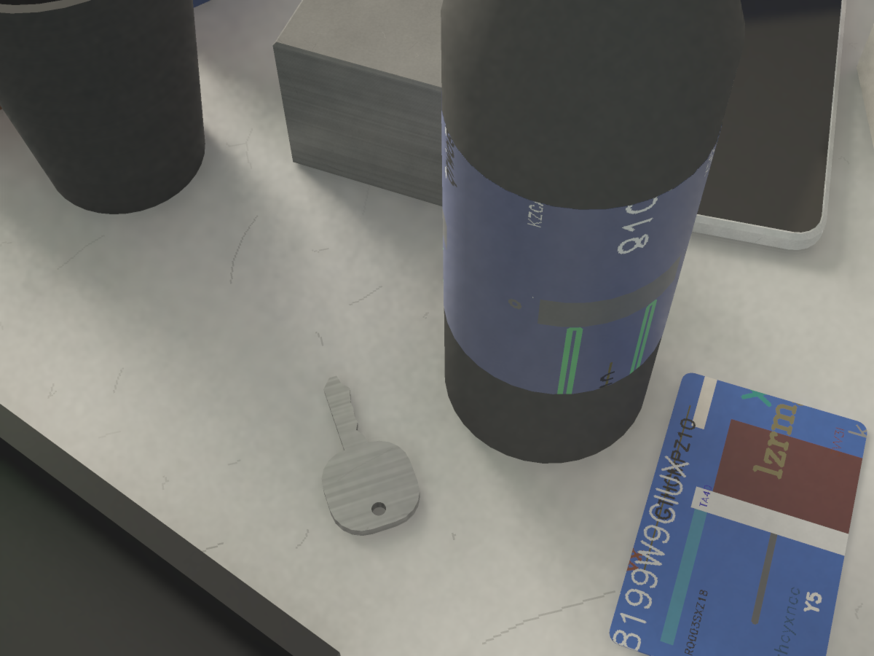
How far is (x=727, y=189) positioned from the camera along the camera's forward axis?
0.374 metres

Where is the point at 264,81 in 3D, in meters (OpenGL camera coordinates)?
(-0.061, 0.087, -0.413)

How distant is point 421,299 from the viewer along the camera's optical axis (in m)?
0.363

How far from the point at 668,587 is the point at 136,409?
0.522 feet

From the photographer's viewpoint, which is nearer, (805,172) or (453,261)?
(453,261)

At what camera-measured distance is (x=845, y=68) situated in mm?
414

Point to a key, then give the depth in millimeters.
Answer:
[365,474], 327 millimeters

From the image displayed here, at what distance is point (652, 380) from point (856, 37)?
0.167 m

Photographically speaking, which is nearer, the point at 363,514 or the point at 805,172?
the point at 363,514

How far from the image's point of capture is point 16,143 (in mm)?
399

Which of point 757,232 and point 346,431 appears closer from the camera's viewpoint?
point 346,431

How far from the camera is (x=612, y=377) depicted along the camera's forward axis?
0.972 feet

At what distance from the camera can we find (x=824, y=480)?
32.7 cm

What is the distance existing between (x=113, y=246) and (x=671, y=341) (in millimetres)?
178

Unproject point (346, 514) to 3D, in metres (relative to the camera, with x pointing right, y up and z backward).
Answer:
(-0.025, -0.051, -0.320)

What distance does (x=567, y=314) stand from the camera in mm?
267

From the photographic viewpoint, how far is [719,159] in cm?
38.1

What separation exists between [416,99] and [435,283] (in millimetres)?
58
